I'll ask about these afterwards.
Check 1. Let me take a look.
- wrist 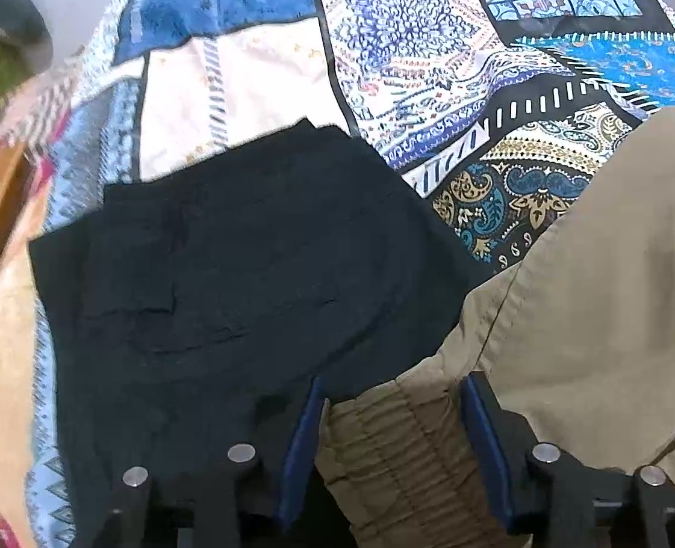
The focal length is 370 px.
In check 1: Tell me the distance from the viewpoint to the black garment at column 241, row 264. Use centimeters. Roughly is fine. Roughly 19 centimeters.
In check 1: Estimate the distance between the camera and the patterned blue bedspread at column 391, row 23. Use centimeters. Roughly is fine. Roughly 28 centimeters.
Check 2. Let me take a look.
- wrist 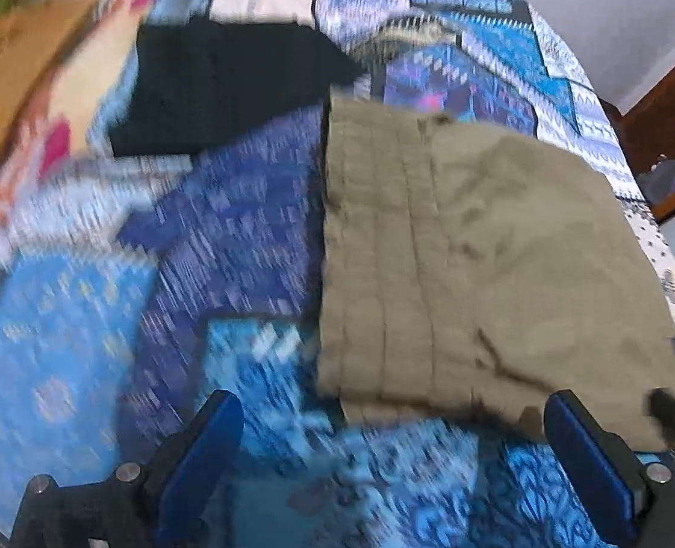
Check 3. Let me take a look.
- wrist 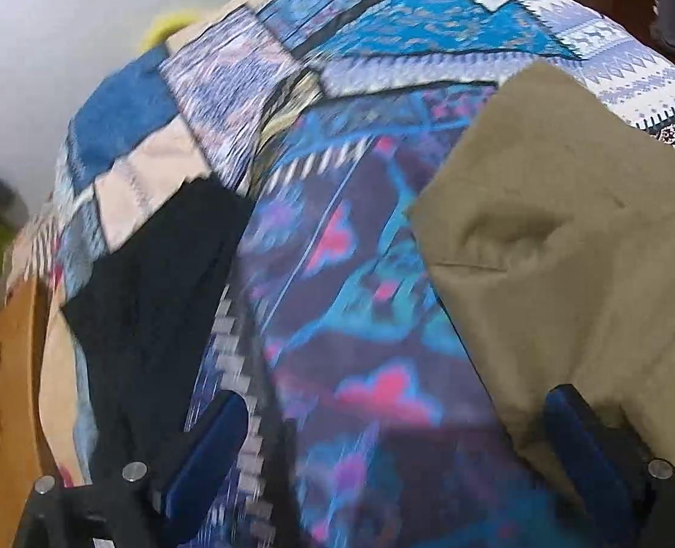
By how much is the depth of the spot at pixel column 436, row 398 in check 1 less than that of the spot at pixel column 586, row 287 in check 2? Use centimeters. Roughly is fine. 5 centimeters.
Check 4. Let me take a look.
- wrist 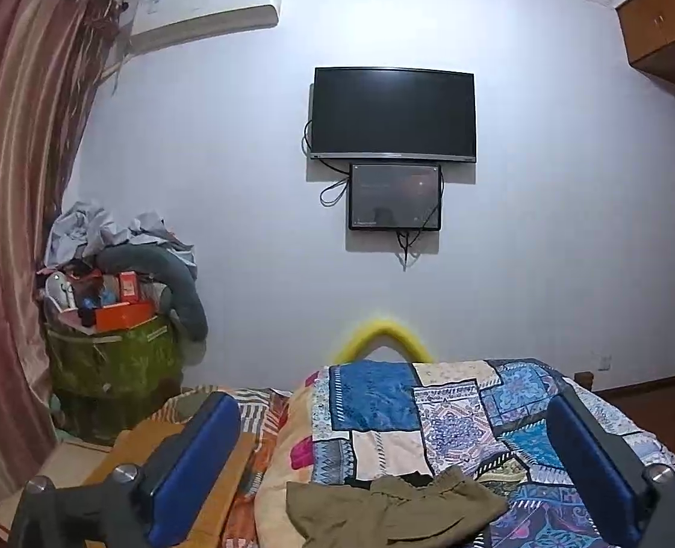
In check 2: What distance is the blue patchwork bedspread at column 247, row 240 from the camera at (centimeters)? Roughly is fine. Roughly 18 centimeters.
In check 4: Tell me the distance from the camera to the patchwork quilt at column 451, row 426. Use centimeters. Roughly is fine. Roughly 77 centimeters.
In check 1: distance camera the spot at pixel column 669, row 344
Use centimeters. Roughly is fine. Roughly 7 centimeters.
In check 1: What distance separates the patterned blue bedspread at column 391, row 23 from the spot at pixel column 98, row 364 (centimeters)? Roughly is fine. Roughly 34 centimeters.
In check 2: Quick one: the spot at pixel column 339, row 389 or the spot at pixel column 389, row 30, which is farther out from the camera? The spot at pixel column 389, row 30.
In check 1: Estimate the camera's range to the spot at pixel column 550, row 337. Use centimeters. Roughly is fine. Roughly 9 centimeters.
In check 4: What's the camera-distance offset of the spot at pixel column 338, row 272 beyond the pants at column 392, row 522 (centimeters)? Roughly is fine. Roughly 118 centimeters.
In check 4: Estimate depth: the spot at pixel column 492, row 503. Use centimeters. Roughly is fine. Roughly 43 centimeters.
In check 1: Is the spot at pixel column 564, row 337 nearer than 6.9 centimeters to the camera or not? No.
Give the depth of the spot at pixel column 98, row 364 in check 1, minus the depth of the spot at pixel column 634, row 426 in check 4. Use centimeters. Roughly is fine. -39 centimeters.
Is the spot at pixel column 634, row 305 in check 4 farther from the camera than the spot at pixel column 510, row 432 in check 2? Yes.
